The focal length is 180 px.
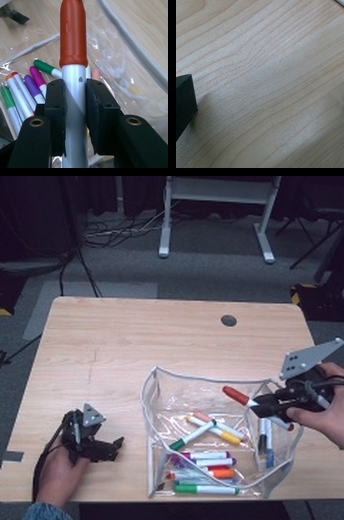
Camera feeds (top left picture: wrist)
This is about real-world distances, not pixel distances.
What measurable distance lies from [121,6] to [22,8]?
22.7cm

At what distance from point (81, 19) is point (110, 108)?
69mm

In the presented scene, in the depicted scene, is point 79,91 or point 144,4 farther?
point 144,4

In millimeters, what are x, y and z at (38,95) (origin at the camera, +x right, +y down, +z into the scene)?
(-83, 20, 308)

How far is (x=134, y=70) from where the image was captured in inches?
13.99

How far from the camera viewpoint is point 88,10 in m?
0.395

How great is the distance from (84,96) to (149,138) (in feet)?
0.154

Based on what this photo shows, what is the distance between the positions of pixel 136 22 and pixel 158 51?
79 mm

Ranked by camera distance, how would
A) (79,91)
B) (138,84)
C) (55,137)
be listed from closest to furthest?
(55,137)
(79,91)
(138,84)

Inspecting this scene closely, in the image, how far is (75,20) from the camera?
116 millimetres

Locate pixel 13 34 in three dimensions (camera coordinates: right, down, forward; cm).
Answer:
(-15.4, -10.9, 36.2)

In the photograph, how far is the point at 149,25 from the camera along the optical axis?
0.390m

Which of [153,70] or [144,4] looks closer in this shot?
[153,70]

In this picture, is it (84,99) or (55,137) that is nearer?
(55,137)

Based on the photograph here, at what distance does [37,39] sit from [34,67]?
0.070 m

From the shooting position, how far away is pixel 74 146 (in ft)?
0.306

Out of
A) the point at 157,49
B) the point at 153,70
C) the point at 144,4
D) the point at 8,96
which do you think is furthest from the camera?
the point at 144,4

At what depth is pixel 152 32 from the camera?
0.385 meters

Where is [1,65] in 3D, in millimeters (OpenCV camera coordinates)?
(-167, -37, 333)

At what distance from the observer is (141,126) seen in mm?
72

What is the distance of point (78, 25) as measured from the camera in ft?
0.380

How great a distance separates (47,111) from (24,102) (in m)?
0.246

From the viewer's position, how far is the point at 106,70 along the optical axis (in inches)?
13.81
